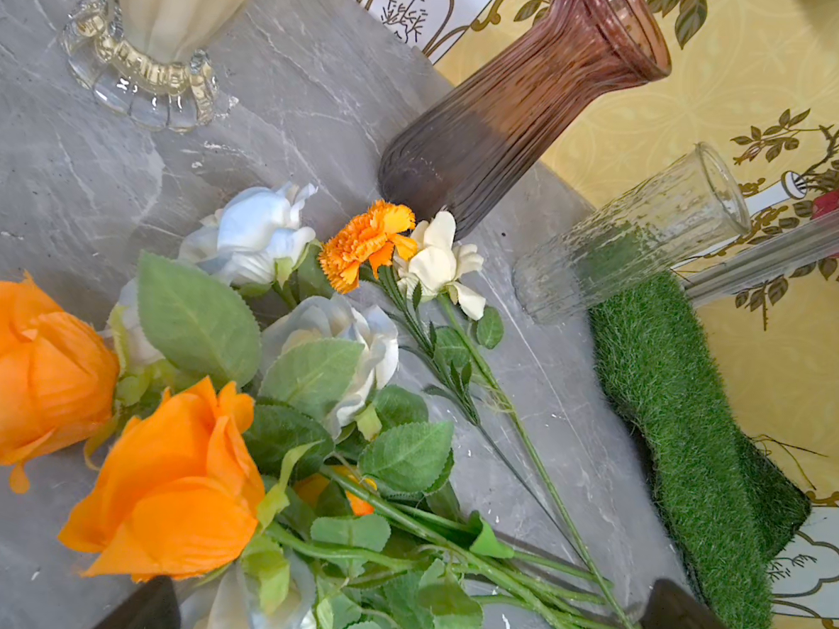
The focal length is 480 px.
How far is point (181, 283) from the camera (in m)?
0.188
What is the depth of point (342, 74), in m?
0.449
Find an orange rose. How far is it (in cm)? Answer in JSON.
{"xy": [14, 396], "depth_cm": 16.5}
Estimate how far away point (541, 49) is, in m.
0.312
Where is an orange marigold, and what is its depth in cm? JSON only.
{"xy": [369, 240], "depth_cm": 32.5}
